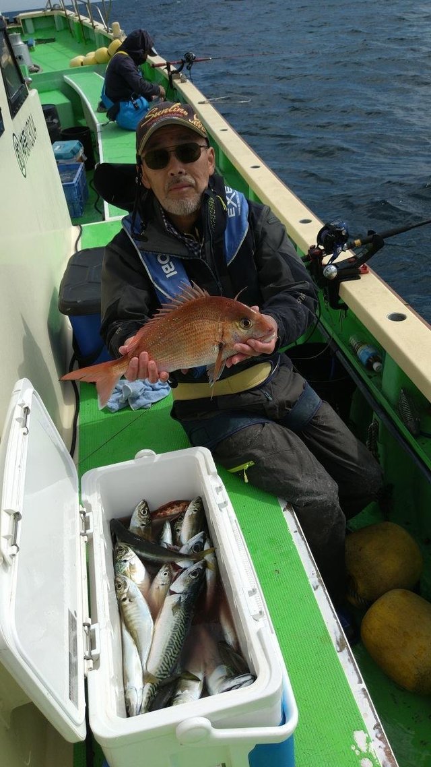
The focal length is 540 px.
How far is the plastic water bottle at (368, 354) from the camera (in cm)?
318.8
